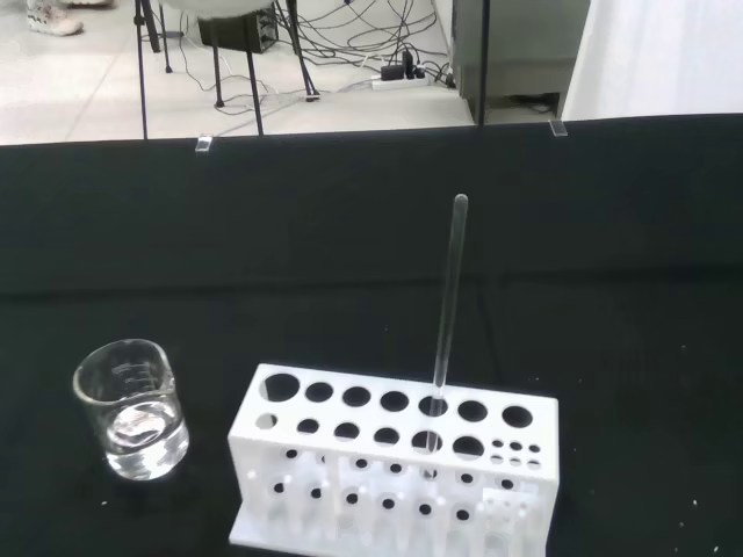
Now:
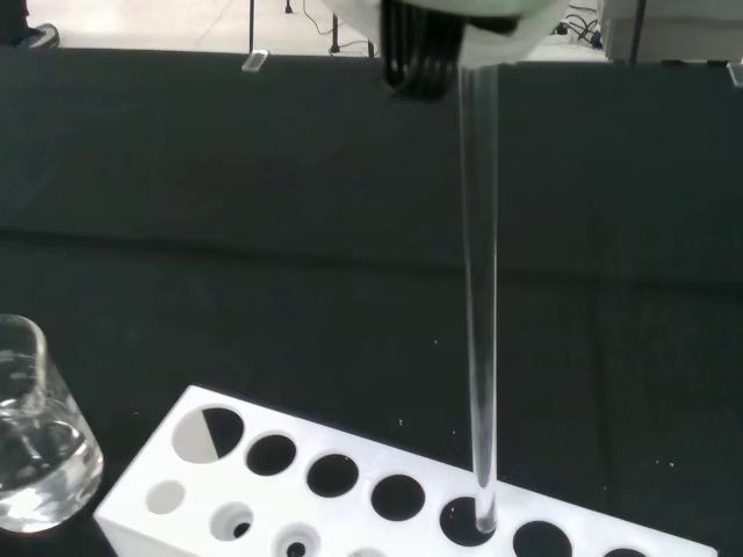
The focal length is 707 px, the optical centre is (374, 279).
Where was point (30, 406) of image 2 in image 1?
[166, 388]
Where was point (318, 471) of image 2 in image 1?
[348, 396]
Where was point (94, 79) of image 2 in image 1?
[75, 168]
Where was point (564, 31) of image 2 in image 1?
[422, 75]
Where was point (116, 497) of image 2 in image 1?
[238, 425]
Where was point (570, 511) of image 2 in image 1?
[483, 393]
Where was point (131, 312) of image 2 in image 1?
[171, 338]
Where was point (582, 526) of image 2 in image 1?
[490, 399]
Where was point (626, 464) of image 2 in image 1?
[511, 383]
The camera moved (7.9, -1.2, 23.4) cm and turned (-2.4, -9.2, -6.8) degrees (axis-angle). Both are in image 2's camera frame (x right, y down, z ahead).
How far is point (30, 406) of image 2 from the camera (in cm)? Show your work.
In image 1: (166, 388)
Lens distortion: small
Without the rotation = (166, 388) rotated by (2.4, 9.2, 6.8) degrees = (276, 337)
Parallax in x = 276 − 30 = 246 px
Pixels from centre = 276 − 374 = -98 px
Depth = (focal length × move right − pixels from centre × move ahead) ÷ parallax = (707 × 7.9 − (-98) × 23.4) ÷ 246 = (5585.3 − (-2293.2)) ÷ 246 = 7878.5 ÷ 246 = 32.0 cm
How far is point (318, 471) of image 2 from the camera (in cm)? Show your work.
In image 1: (348, 396)
Lens distortion: small
Without the rotation = (348, 396) rotated by (2.4, 9.2, 6.8) degrees = (450, 369)
Parallax in x = 450 − 318 = 132 px
Pixels from centre = 450 − 374 = 76 px
Depth = (focal length × move right − pixels from centre × move ahead) ÷ parallax = (707 × 7.9 − 76 × 23.4) ÷ 132 = (5585.3 − 1778.4) ÷ 132 = 3806.9 ÷ 132 = 28.8 cm
